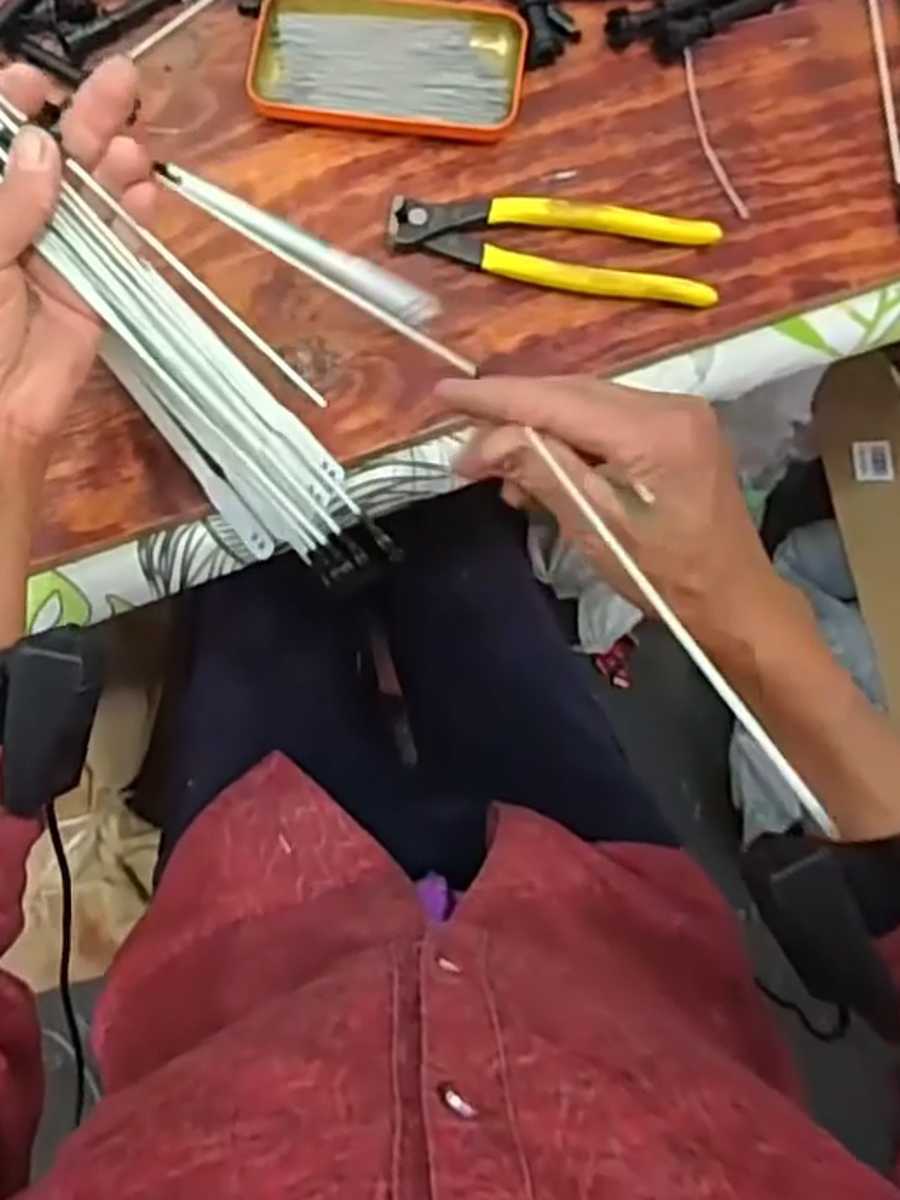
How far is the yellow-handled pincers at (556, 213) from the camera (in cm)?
50.3
